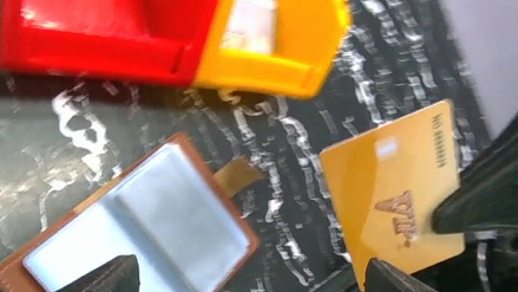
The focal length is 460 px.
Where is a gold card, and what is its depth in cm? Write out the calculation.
Position in the image: (389, 174)
Endpoints: (338, 215), (458, 178)
Size in pixels = √((458 - 338)² + (215 - 178)²) = 126 px
Actual size ≈ 5.3 cm
Depth = focal length · actual size / size in pixels = 460 · 5.3 / 126 = 19.3 cm
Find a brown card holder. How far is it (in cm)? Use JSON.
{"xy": [10, 274], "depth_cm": 23.0}
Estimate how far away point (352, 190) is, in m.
0.188
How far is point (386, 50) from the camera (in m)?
0.535
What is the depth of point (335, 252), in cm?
41.7
